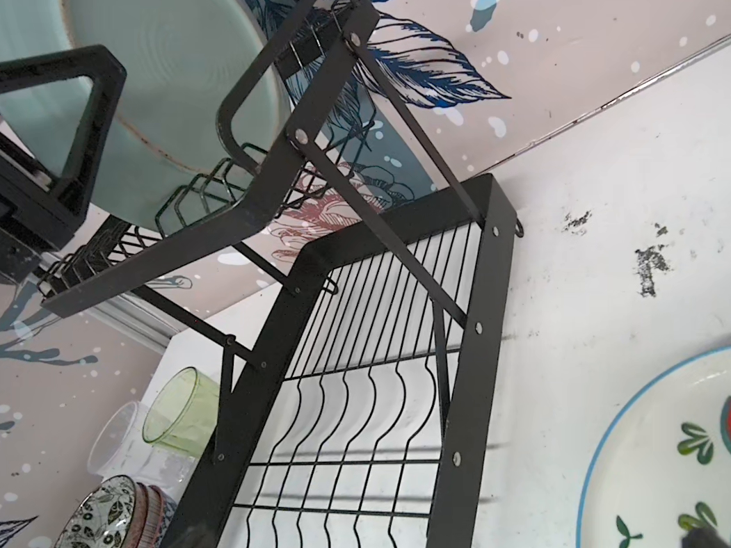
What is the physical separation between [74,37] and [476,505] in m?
0.341

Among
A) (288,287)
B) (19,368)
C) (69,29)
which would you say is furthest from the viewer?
(19,368)

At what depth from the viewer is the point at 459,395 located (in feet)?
1.073

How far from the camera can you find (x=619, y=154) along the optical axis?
42.6cm

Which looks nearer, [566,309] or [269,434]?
[566,309]

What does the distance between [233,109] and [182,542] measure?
19.4cm

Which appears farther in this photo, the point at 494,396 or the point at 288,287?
the point at 288,287

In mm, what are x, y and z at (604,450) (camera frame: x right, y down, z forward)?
(139, 96, 250)

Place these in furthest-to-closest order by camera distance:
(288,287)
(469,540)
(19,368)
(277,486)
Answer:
(19,368) > (288,287) > (277,486) > (469,540)

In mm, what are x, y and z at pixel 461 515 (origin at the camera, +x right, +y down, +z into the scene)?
(65, 151, 302)

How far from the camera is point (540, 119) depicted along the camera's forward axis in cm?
54.4

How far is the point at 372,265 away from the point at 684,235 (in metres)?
0.365

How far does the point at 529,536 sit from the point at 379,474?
140 mm

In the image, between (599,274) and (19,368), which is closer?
(599,274)

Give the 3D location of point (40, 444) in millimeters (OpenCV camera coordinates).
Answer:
(-486, 247, 817)

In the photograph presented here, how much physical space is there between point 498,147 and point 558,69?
0.113 metres

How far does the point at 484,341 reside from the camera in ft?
1.176

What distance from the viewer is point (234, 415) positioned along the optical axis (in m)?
0.525

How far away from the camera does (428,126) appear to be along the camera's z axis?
1.937 feet

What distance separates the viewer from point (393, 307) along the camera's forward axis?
52.1cm

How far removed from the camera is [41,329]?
34.45 inches

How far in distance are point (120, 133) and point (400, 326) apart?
298 mm

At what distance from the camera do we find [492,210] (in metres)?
0.412
